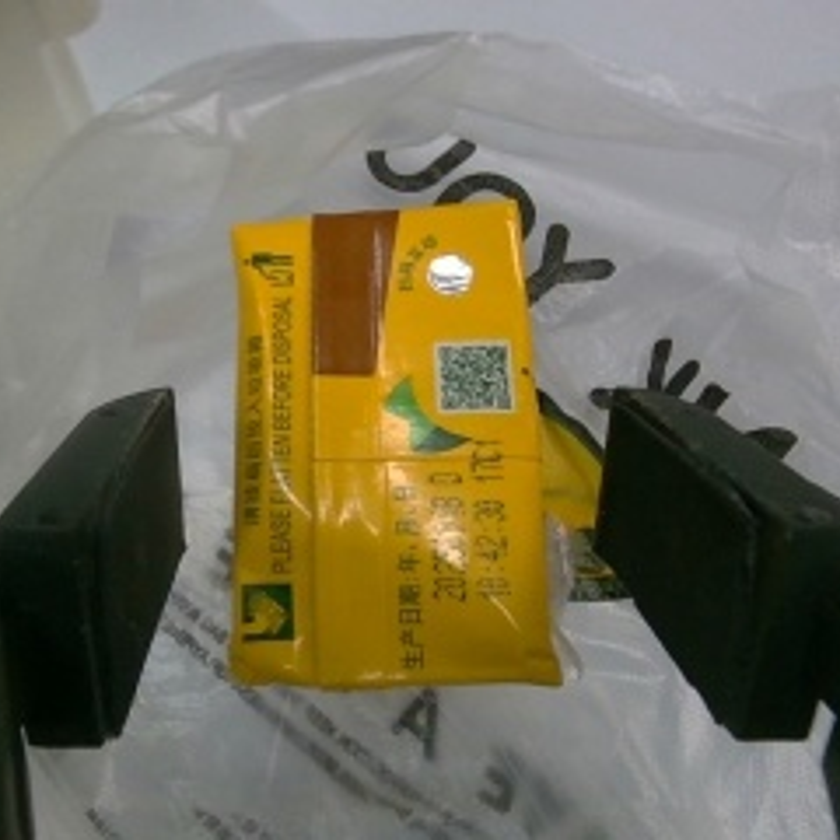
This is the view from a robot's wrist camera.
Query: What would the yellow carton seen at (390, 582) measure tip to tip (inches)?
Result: 2.4 inches.
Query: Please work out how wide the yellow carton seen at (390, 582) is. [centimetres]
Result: 3.8 centimetres.
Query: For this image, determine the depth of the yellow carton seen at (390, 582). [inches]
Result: 3.6 inches.
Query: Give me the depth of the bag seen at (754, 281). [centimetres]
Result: 16.2 centimetres.
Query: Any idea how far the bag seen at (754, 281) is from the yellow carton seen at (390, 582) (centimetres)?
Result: 11.9 centimetres.
